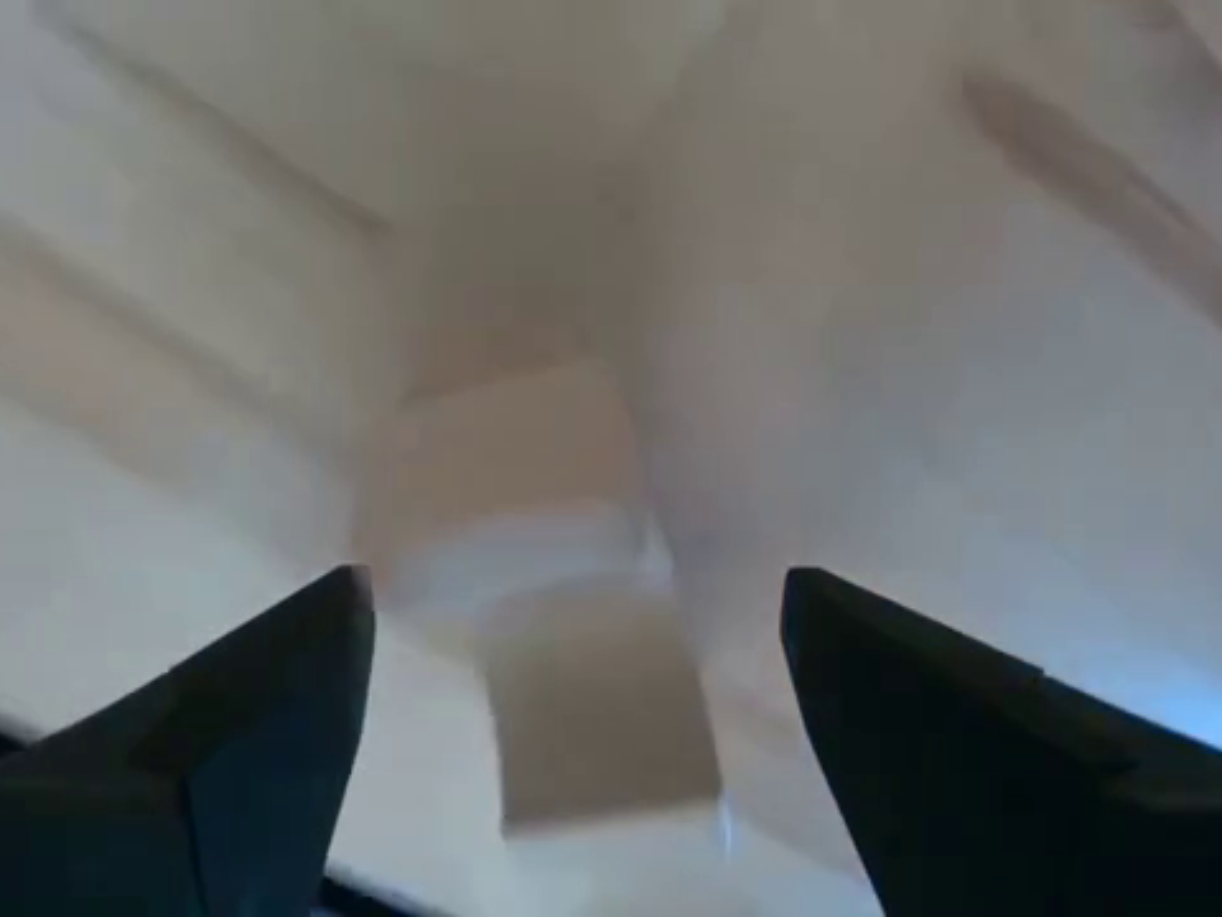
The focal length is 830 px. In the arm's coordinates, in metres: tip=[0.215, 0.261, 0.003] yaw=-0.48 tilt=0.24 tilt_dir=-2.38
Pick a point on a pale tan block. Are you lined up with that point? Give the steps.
Pale tan block: pixel (540, 635)
Where the gripper would land: (591, 529)
Offset right in the image ≈ -0.007 m
Offset up in the image ≈ -0.011 m
Image right, in the arm's axes = (cos(yaw), sin(yaw)) = (cos(-0.48), sin(-0.48)) = (0.887, -0.462)
Image up, in the arm's axes = (-sin(yaw), cos(yaw)) = (0.462, 0.887)
Move = offset right * image right + offset up * image up = -0.007 * (0.887, -0.462) + (-0.011) * (0.462, 0.887) = (-0.011, -0.007) m
Goal = tip + move = (0.215, 0.261) + (-0.011, -0.007) = (0.204, 0.254) m
Length of the move = sqrt((-0.011)^2 + (-0.007)^2) = 0.013 m
Lined up (within 0.02 m)? 0.013 < 0.02, so yes
